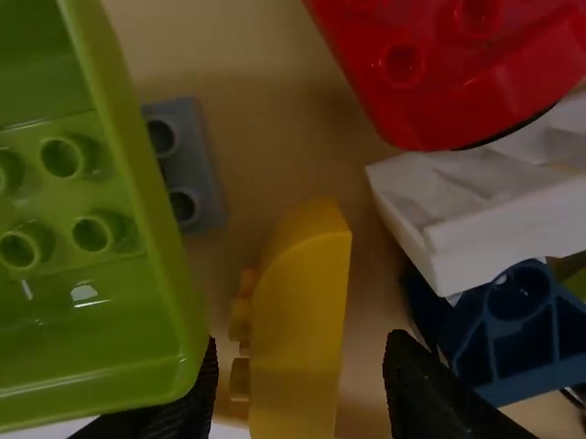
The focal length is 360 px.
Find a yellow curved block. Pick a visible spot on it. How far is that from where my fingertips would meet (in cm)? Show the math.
Where the fingertips would meet: pixel (302, 352), depth ≈ 9.5 cm
Yellow curved block: pixel (303, 321), depth ≈ 7.9 cm
Ahead = object depth − fingertip depth = 7.9 − 9.5 = -1.6 cm
Right of the fingertips ≈ 0.0 cm
Down from the fingertips ≈ -1.3 cm
Total distance = √(ahead² + right² + down²) = √((-1.6)² + 0.0² + (-1.3)²) = 2.1 cm
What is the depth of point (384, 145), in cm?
9.6
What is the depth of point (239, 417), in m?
0.12
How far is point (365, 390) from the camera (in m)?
0.12
